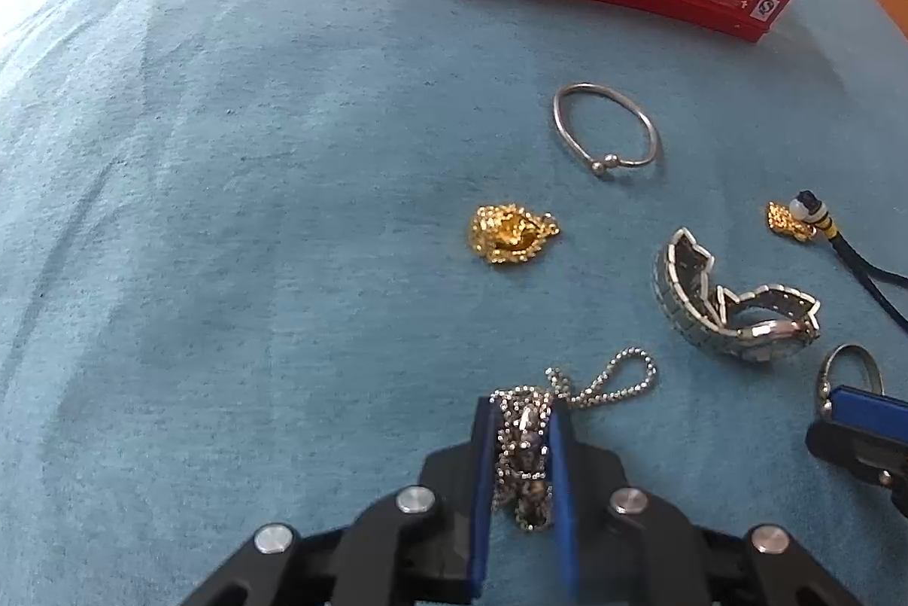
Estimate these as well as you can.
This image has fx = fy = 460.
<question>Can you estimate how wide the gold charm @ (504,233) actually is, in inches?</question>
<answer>0.8in</answer>
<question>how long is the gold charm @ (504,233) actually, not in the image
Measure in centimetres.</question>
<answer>3.1cm</answer>
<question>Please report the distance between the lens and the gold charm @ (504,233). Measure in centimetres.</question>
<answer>14.8cm</answer>
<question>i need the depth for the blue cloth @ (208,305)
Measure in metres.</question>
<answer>0.120m</answer>
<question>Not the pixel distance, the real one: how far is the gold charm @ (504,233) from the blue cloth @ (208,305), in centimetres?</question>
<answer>9.9cm</answer>
